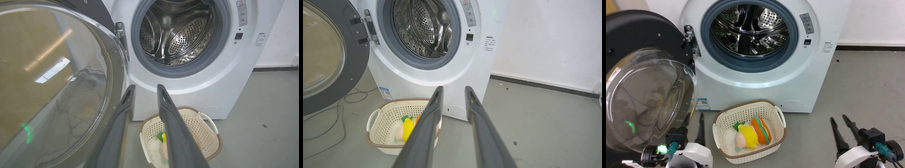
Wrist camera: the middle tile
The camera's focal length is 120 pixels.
The estimated depth of the white wall at [548, 41] from the camera is 75.1 cm.
The range from the camera to the spot at [392, 36] is 51.2 cm.
Comparing the spot at [332, 51] and the spot at [379, 81], the smaller distance from the camera belongs to the spot at [332, 51].
A straight line from the spot at [475, 12] to the white wall at [548, 41] would be 71.2 cm long.
The camera sees the spot at [574, 45] at a depth of 71.7 cm.
In camera coordinates, the spot at [331, 80] has a depth of 40.4 cm.
Measured from the camera, the farther of the spot at [475, 12] and the spot at [543, 96] is the spot at [543, 96].
